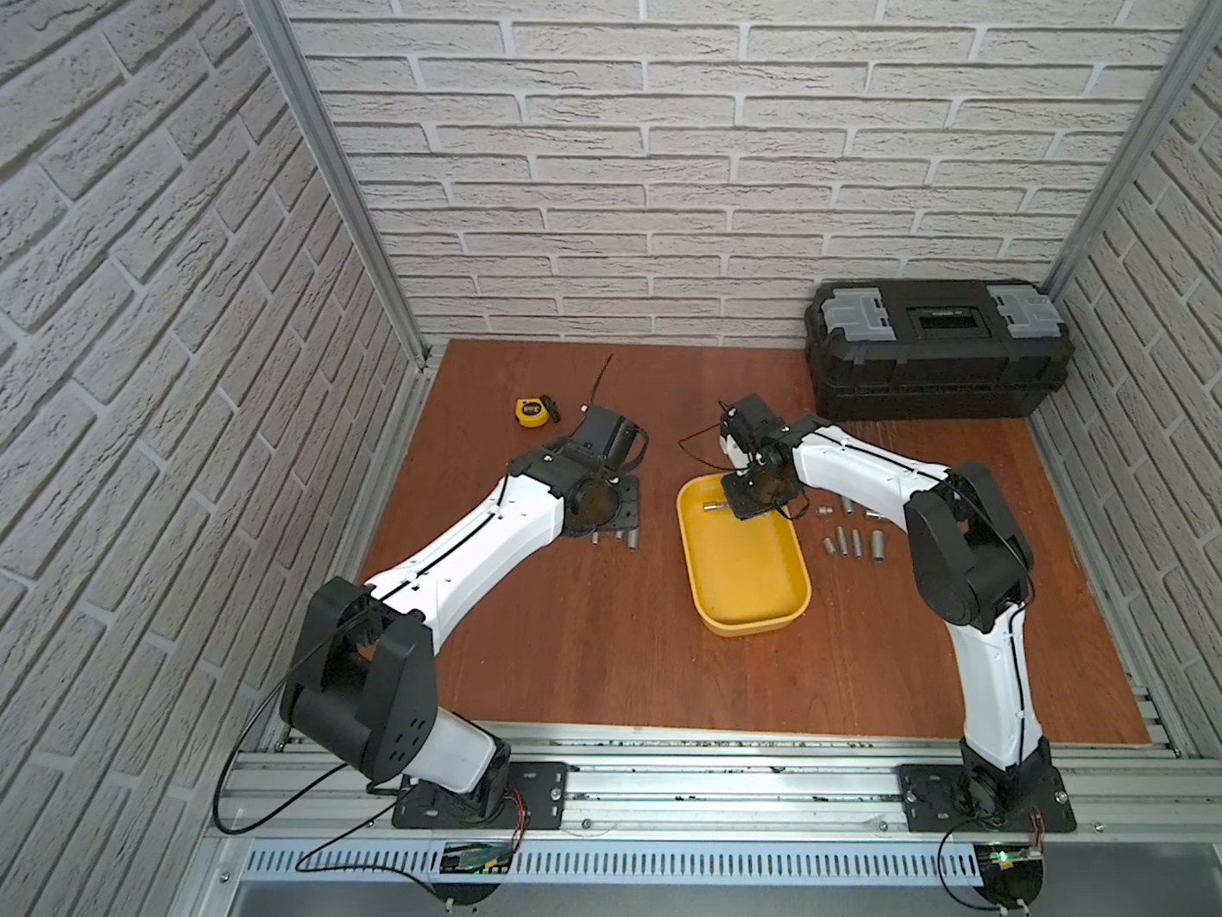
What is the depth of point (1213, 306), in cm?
79.7
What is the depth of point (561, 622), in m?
0.900
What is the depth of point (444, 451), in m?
1.088
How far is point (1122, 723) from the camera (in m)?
0.820
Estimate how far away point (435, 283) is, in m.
1.148
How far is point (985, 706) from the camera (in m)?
0.628
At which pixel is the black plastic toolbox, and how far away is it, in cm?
(876, 349), 100.7 cm
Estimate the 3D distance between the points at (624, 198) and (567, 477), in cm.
58.7
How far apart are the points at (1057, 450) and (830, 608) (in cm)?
56.7
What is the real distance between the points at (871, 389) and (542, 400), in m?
0.574
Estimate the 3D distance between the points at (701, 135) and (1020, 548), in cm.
71.1
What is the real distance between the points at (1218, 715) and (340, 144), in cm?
144.1
